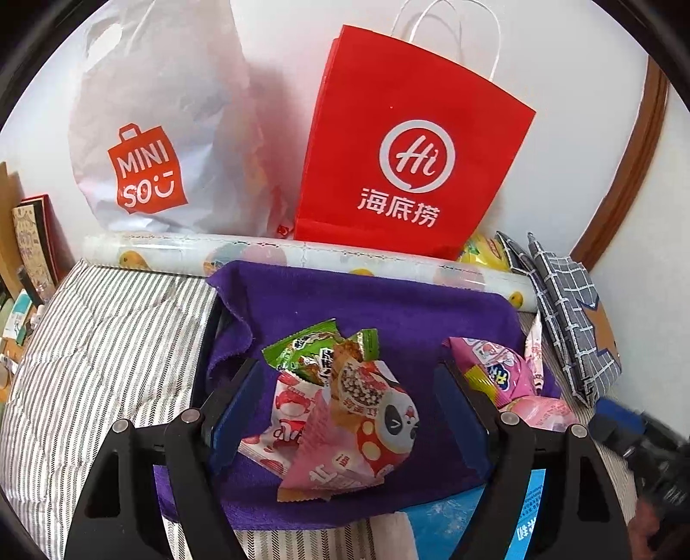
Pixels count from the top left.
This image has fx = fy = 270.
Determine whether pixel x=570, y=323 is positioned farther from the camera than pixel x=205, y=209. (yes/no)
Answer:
Yes.
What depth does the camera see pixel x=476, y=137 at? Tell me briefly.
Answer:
It's about 0.227 meters away.
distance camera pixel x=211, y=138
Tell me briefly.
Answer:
0.178 meters or so.
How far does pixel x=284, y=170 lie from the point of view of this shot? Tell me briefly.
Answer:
0.333 meters, roughly.
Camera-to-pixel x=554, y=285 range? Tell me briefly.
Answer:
It's roughly 0.314 meters from the lens.
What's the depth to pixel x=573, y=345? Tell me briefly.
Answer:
It's roughly 0.273 meters from the lens.
